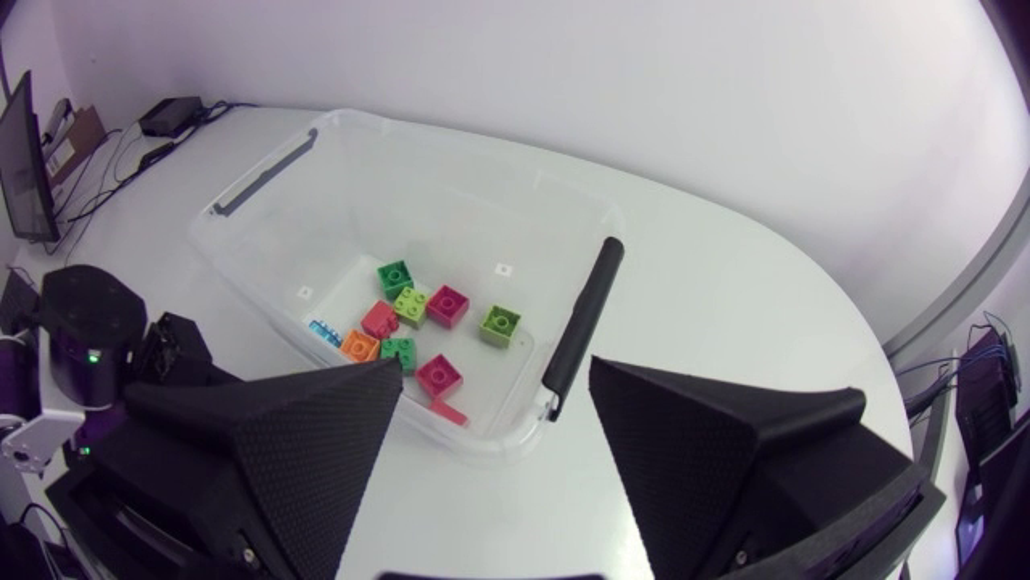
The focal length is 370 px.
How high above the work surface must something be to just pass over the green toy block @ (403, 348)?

Its top is 2.6cm up.

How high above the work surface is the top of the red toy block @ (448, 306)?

Its top is 2.6cm up.

